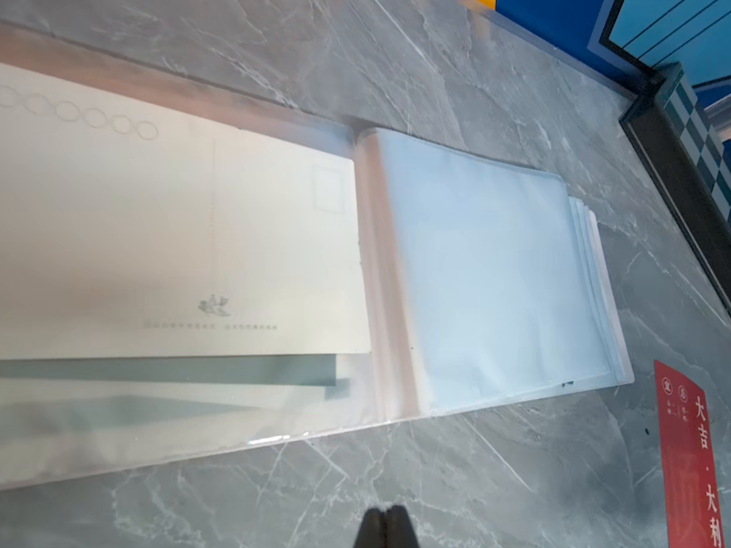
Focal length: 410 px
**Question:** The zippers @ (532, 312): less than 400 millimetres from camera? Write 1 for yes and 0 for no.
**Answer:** not visible

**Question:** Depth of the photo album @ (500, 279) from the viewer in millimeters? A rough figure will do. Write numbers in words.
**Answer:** two hundred forty-six millimetres

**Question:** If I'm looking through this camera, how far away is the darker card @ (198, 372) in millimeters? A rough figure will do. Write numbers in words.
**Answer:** one hundred forty-seven millimetres

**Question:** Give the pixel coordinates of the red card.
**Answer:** (693, 463)

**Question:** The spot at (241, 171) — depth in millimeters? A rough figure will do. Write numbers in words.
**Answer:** one hundred eighty millimetres

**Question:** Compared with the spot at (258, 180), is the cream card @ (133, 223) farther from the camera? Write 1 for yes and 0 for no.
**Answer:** 0

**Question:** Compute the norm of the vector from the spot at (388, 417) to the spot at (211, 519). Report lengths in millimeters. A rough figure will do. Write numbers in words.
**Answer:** eighty-one millimetres

